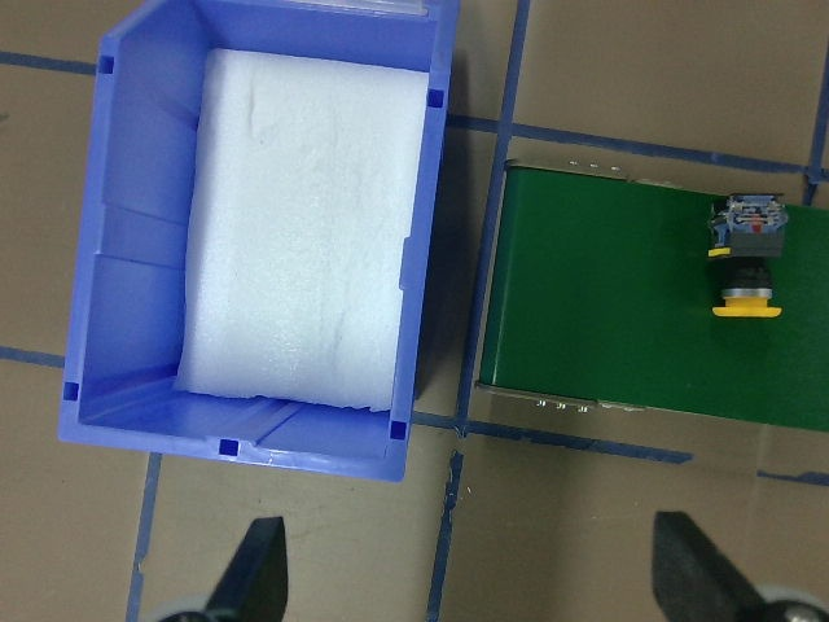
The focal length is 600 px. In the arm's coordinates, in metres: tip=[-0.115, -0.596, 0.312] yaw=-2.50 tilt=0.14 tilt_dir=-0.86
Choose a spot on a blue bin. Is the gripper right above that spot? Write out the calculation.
Blue bin: pixel (122, 402)
Going straight down, the gripper lands at: (442, 397)
Error right in the image ≈ -0.208 m
Error up in the image ≈ 0.011 m
Image right, in the arm's axes = (cos(yaw), sin(yaw)) = (cos(-2.50), sin(-2.50)) = (-0.801, -0.598)
Image up, in the arm's axes = (-sin(yaw), cos(yaw)) = (0.598, -0.801)
Move = error right × image right + error up × image up = -0.208 × (-0.801, -0.598) + 0.011 × (0.598, -0.801) = (0.173, 0.116) m
Goal = tip + move = (-0.115, -0.596) + (0.173, 0.116) = (0.058, -0.480) m
Length of the move = √(0.173² + 0.116²) = 0.208 m
Lined up (within 0.02 m)? 0.208 ≥ 0.02, so no
